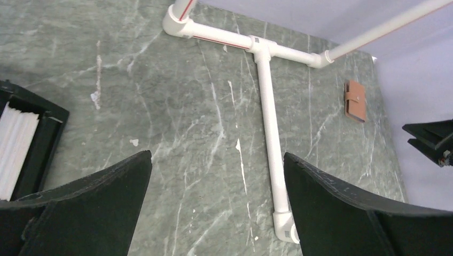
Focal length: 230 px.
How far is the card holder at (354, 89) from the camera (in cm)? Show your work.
Physical size ≈ 11.3 cm
Opposite edges: (355, 81), (355, 120)
Apparent size = 120 - 81 = 39 px
Distance from the camera = focal length × physical size / apparent size = 230 × 11.3 / 39 = 66.6 cm
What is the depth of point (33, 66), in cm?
28.8
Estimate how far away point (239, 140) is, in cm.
42.4
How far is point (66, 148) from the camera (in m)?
0.29
